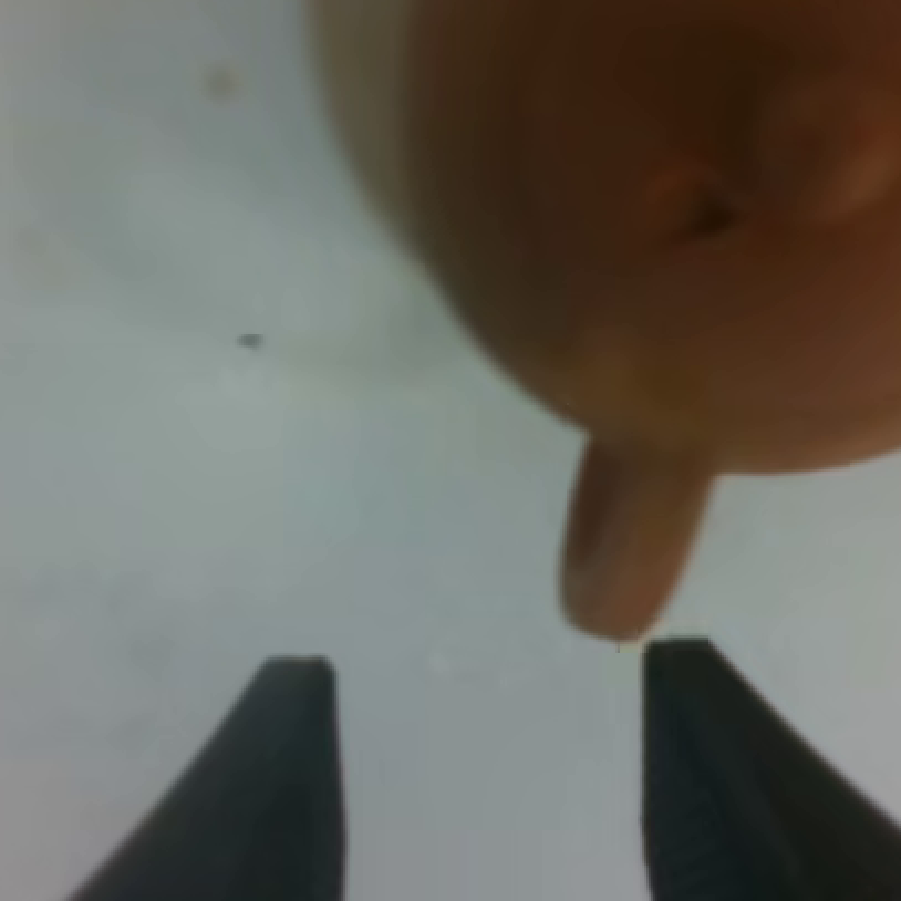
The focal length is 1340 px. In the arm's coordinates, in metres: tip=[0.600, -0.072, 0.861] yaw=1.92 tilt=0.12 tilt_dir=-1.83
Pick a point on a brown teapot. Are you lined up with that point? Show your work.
Brown teapot: pixel (771, 109)
Where the gripper would land: (490, 349)
Error right in the picture ≈ 0.029 m
Error up in the picture ≈ 0.048 m
Picture right, in the arm's axes = (cos(yaw), sin(yaw)) = (cos(1.92), sin(1.92)) = (-0.342, 0.940)
Picture up, in the arm's axes = (-sin(yaw), cos(yaw)) = (-0.940, -0.342)
Move = error right · picture right + error up · picture up = 0.029 · (-0.342, 0.940) + 0.048 · (-0.940, -0.342) = (-0.055, 0.011) m
Target = tip + move = (0.600, -0.072) + (-0.055, 0.011) = (0.545, -0.061) m
Length of the move = √((-0.055)² + 0.011²) = 0.056 m
Lined up (within 0.02 m)? 0.056 ≥ 0.02, so no
